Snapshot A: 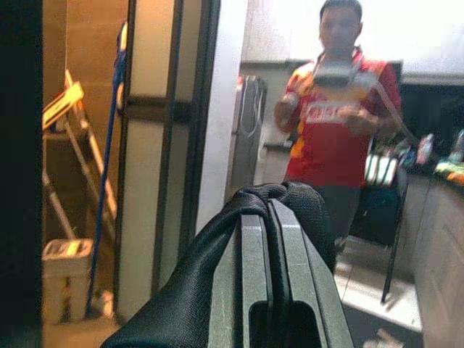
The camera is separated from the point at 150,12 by 1040 millimeters.
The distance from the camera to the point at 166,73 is 991 millimeters.
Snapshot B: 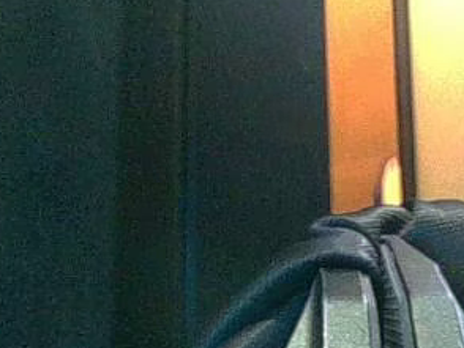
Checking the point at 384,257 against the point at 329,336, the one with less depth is the point at 329,336.
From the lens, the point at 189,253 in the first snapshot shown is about 91 millimeters away.
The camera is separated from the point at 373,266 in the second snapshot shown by 93 millimeters.
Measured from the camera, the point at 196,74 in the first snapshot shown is 1040 millimeters away.
